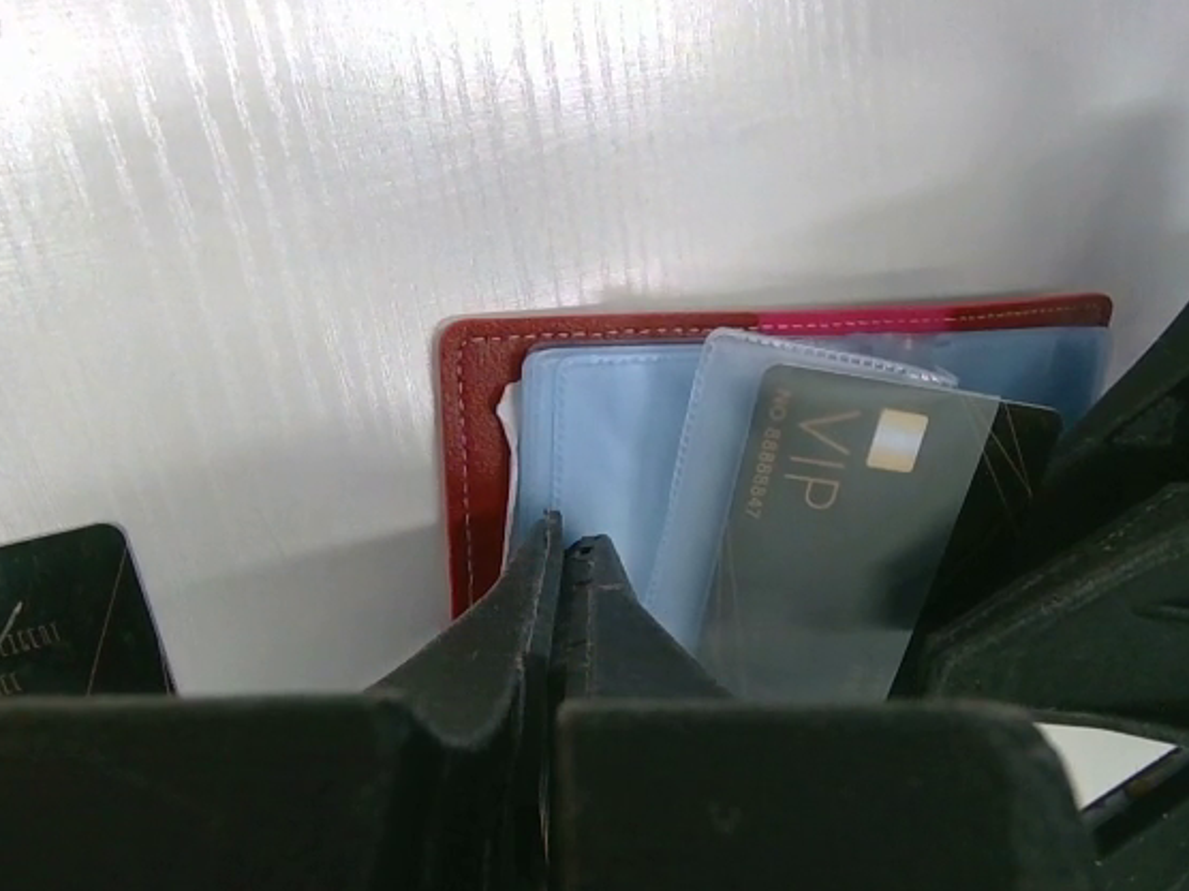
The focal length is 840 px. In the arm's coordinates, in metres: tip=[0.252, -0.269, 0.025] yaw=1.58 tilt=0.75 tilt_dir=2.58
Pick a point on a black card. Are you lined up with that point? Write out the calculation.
Black card: at (35, 620)
Where the gripper would land if lowered vertically: (555, 532)
Error right in the image ≈ -0.084 m
Error up in the image ≈ 0.000 m
Image right, in the arm's axes = (cos(yaw), sin(yaw)) = (cos(1.58), sin(1.58)) = (-0.009, 1.000)
Image up, in the arm's axes = (-sin(yaw), cos(yaw)) = (-1.000, -0.009)
Move = error right * image right + error up * image up = -0.084 * (-0.009, 1.000) + 0.000 * (-1.000, -0.009) = (0.001, -0.084) m
Target = tip + move = (0.252, -0.269) + (0.001, -0.084) = (0.253, -0.353) m
Length of the move = sqrt(0.001^2 + (-0.084)^2) = 0.084 m
Lined up (within 0.02 m)? 0.084 >= 0.02, so no
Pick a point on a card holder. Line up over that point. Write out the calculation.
Card holder: at (480, 439)
Where the gripper would land if lowered vertically: (555, 532)
Error right in the image ≈ -0.014 m
Error up in the image ≈ 0.021 m
Image right, in the arm's axes = (cos(yaw), sin(yaw)) = (cos(1.58), sin(1.58)) = (-0.009, 1.000)
Image up, in the arm's axes = (-sin(yaw), cos(yaw)) = (-1.000, -0.009)
Move = error right * image right + error up * image up = -0.014 * (-0.009, 1.000) + 0.021 * (-1.000, -0.009) = (-0.021, -0.014) m
Target = tip + move = (0.252, -0.269) + (-0.021, -0.014) = (0.231, -0.283) m
Length of the move = sqrt((-0.021)^2 + (-0.014)^2) = 0.025 m
Lined up already (within 0.02 m)? 0.025 >= 0.02, so no
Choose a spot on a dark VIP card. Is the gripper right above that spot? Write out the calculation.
Dark VIP card: at (869, 513)
Where the gripper would land if lowered vertically: (555, 532)
Error right in the image ≈ 0.047 m
Error up in the image ≈ 0.008 m
Image right, in the arm's axes = (cos(yaw), sin(yaw)) = (cos(1.58), sin(1.58)) = (-0.009, 1.000)
Image up, in the arm's axes = (-sin(yaw), cos(yaw)) = (-1.000, -0.009)
Move = error right * image right + error up * image up = 0.047 * (-0.009, 1.000) + 0.008 * (-1.000, -0.009) = (-0.008, 0.047) m
Target = tip + move = (0.252, -0.269) + (-0.008, 0.047) = (0.244, -0.222) m
Length of the move = sqrt((-0.008)^2 + 0.047^2) = 0.048 m
Lined up (within 0.02 m)? 0.048 >= 0.02, so no
